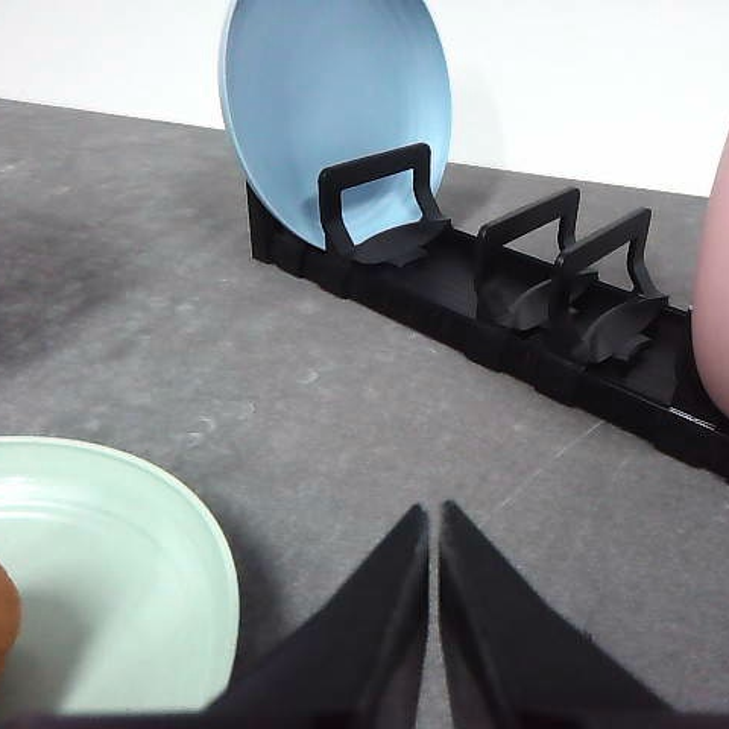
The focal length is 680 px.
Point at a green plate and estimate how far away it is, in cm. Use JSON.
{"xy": [116, 555], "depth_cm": 25.5}
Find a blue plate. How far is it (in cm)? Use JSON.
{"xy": [331, 82], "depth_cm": 47.0}
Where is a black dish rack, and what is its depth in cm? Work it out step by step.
Position in the image: (602, 348)
Edges: (542, 392), (628, 215)
Size in the image = √((628 - 542)² + (392 - 215)²) = 197 px
True size ≈ 11.4 cm
Depth = focal length × true size / size in the image = 680 × 11.4 / 197 = 39.4 cm
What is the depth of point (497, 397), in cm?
36.8
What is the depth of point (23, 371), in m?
0.359
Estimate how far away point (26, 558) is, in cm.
25.3
